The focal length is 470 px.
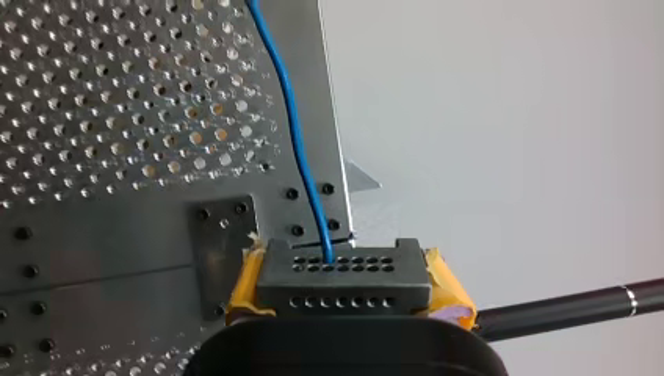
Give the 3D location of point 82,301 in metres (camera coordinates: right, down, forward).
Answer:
(-0.201, 0.080, 0.378)

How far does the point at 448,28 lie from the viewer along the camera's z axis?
0.407 m

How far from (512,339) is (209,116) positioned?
33.6cm

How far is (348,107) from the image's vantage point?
1.329 feet

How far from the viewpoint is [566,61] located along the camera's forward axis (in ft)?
1.384

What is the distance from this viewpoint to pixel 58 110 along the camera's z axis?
364 millimetres

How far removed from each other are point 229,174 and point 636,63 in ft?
1.229

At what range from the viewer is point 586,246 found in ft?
1.463

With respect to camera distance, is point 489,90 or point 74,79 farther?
point 489,90

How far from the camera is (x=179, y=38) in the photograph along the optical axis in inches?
14.44

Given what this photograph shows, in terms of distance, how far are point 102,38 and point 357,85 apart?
8.01 inches

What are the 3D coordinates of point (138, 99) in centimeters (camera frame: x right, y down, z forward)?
(-15.2, -7.9, 36.8)

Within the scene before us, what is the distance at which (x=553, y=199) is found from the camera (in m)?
0.437

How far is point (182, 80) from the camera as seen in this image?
0.369m

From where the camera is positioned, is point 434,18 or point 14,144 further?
point 434,18

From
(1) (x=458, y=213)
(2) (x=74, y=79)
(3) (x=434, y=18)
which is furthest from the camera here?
(1) (x=458, y=213)

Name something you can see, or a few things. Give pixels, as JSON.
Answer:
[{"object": "black connector", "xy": [345, 274]}]

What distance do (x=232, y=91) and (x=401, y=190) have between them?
0.550 feet
